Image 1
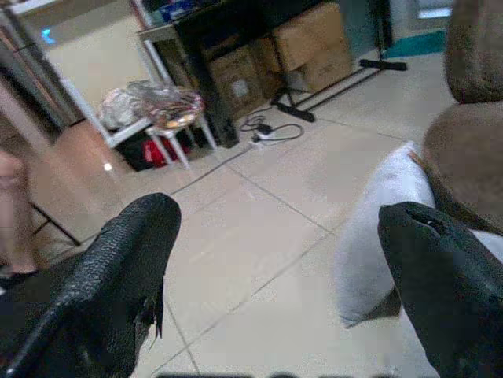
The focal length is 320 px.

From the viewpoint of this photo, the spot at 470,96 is 69.9 centimeters away.
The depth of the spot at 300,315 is 87.3 centimeters.
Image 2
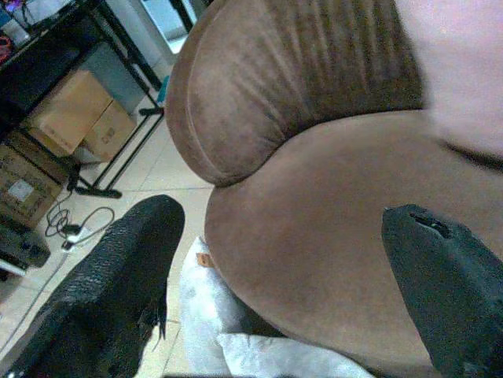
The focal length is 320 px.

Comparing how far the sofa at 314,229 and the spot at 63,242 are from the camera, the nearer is the sofa at 314,229.
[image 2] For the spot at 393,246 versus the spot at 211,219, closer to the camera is the spot at 393,246.
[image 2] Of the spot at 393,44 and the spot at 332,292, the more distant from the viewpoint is the spot at 393,44.
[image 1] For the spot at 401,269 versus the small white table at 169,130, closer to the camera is the spot at 401,269.
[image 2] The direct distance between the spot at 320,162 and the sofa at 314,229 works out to 17.5 centimeters.
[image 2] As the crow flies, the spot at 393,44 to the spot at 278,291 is 52.1 centimeters.
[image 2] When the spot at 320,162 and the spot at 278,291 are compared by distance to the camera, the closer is the spot at 278,291.
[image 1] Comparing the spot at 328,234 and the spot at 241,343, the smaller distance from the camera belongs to the spot at 241,343.
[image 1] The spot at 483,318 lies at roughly 6.1 centimeters from the camera.
